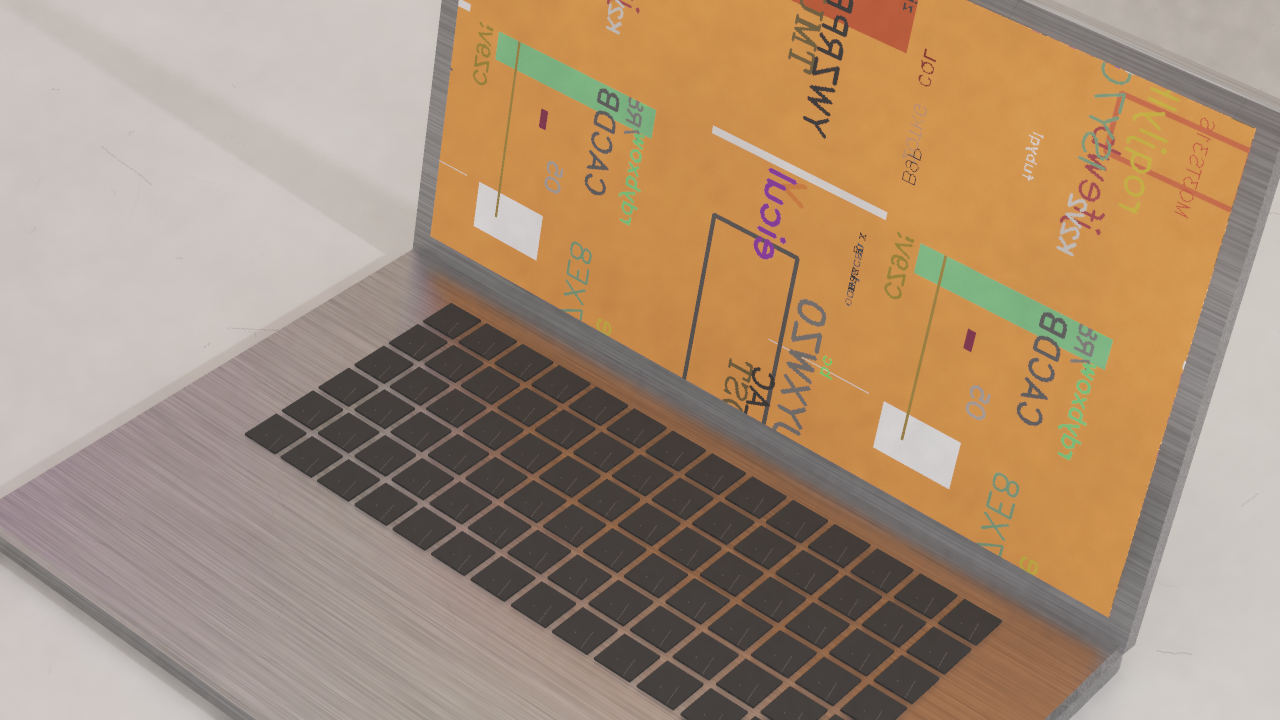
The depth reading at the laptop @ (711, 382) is 39 in.
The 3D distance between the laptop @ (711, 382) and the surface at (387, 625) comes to 7 in.
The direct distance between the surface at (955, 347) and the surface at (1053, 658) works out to 4 in.
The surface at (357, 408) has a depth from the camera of 39 in.
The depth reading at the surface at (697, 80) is 37 in.
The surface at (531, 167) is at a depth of 40 in.
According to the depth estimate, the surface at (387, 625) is 36 in from the camera.
